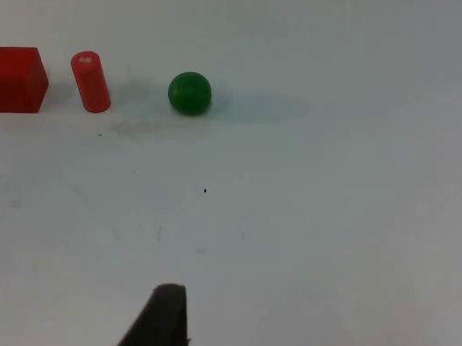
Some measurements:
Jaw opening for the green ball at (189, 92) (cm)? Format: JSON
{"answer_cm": 4.4}
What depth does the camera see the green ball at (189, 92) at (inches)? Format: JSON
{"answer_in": 21.3}
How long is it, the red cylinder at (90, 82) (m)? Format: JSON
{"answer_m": 0.066}
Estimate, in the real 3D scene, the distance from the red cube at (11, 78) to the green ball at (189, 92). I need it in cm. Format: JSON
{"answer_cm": 17.7}
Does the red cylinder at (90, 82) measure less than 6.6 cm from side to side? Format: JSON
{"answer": true}
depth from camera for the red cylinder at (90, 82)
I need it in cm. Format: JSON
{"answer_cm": 54.1}
